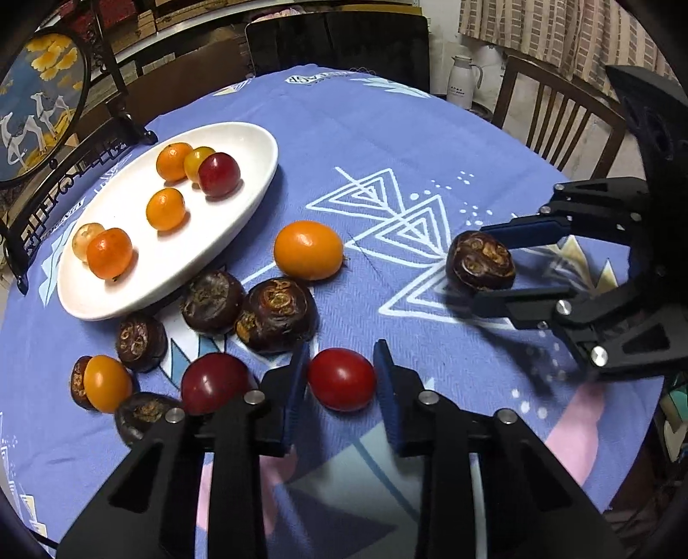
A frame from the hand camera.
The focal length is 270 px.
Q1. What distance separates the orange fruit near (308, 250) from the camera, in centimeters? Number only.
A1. 14.2

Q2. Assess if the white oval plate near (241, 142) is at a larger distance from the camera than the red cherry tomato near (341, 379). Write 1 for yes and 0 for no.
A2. 1

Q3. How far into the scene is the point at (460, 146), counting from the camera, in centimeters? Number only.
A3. 24.1

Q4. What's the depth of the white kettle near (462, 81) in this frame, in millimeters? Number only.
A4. 913

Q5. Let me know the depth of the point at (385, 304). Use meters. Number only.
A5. 0.150

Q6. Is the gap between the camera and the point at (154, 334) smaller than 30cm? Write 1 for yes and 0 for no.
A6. 1

